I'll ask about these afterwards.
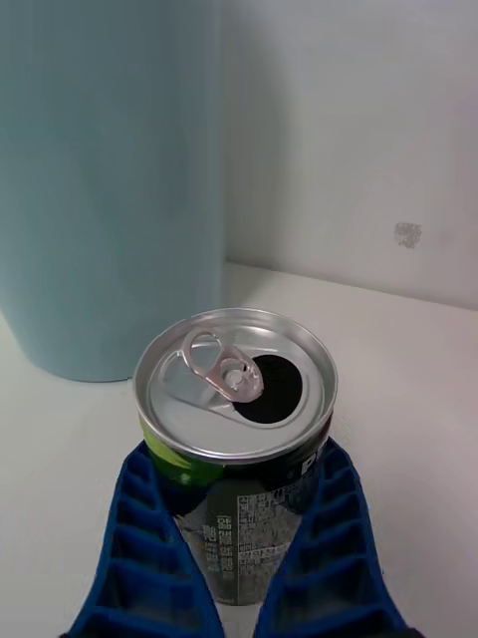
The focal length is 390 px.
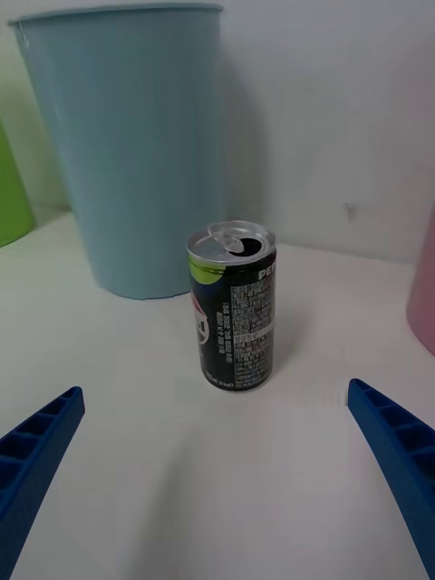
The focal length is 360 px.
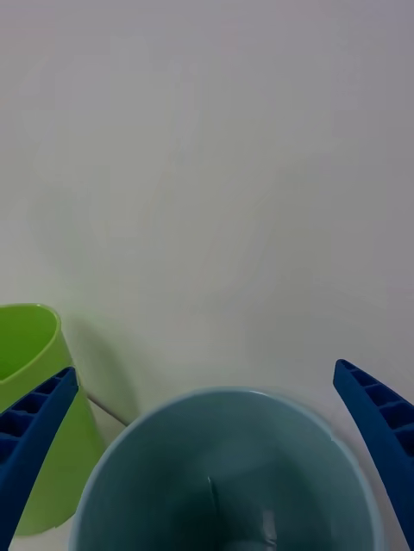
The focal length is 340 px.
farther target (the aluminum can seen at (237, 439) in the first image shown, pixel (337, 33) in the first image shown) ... Pixel (337, 33) in the first image shown.
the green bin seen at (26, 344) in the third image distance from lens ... 43.5 cm.
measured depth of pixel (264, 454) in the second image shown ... 20.4 cm.
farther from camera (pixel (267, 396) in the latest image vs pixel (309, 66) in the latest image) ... Pixel (267, 396) in the latest image.
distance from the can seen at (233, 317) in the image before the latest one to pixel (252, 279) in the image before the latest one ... 2.6 cm.
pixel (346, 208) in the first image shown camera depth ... 27.5 cm.
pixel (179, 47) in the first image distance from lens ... 15.2 cm.
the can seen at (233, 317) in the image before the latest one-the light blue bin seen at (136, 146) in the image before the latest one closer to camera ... The can.
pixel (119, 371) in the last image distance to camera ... 42.4 cm.
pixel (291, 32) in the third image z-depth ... 14.3 cm.
